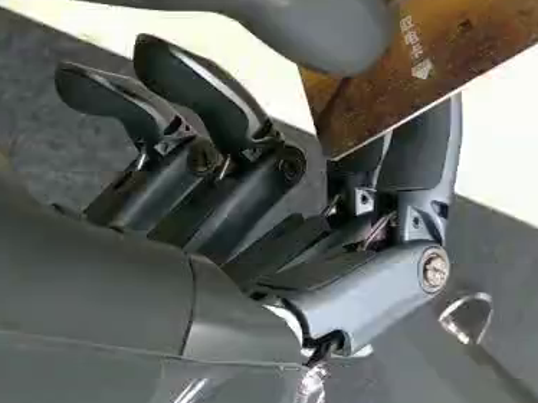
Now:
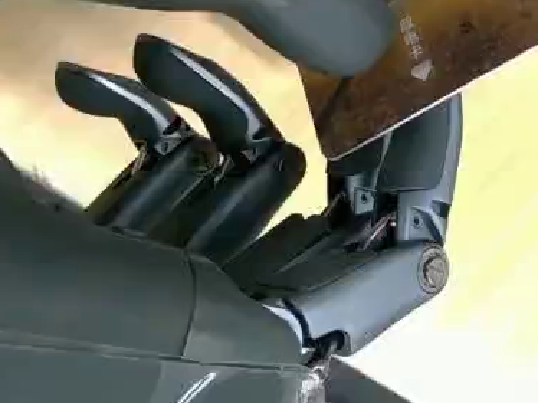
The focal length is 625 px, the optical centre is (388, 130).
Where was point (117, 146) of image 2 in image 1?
hidden
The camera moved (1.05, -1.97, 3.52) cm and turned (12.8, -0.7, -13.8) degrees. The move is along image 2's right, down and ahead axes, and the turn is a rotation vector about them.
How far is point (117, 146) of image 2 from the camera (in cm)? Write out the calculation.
Same point in image 1: hidden, so can't triangulate
Estimated depth ≈ 23.1 cm
